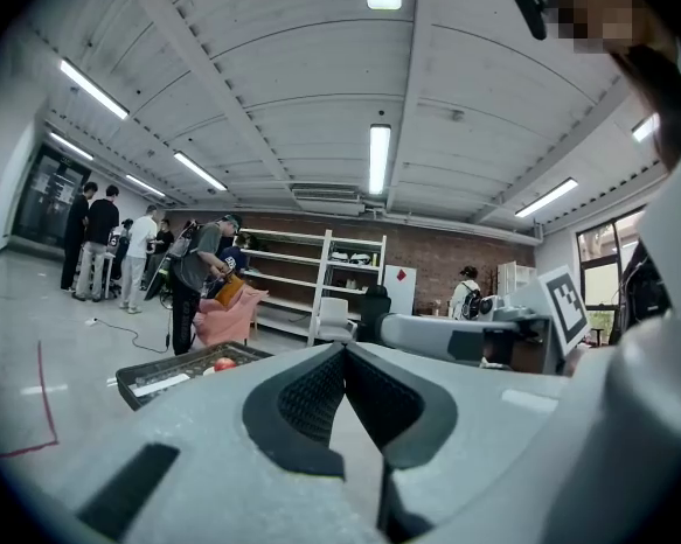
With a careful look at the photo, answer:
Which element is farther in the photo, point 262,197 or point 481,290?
point 262,197

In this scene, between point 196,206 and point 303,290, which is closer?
point 303,290

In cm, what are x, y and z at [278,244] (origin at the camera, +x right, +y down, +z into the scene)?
(-144.1, -62.8, 394.2)

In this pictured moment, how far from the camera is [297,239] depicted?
3566 mm

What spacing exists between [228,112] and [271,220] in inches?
110.79

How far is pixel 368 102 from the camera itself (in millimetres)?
1332

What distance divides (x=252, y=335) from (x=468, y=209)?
15.754 feet

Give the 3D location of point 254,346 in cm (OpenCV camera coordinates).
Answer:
(-127.0, 110.9, 238.6)

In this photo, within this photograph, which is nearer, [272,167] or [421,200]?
[272,167]

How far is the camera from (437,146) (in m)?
1.753

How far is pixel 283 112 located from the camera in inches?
61.73

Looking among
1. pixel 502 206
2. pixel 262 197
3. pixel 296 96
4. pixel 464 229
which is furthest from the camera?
pixel 262 197

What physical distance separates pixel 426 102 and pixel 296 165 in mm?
2182

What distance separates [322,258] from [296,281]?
0.664 meters

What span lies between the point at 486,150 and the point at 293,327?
13.523 feet

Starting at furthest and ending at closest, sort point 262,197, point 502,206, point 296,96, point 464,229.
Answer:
point 262,197 → point 464,229 → point 502,206 → point 296,96

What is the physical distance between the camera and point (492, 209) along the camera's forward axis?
102.37 inches

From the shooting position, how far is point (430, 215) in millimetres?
3637

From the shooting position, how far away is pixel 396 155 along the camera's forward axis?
1936 mm

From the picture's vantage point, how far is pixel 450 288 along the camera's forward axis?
332.5 centimetres

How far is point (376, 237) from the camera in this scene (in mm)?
3669

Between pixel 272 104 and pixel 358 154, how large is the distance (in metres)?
1.310

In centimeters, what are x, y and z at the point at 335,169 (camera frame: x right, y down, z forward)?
(-8.3, -169.6, 264.6)
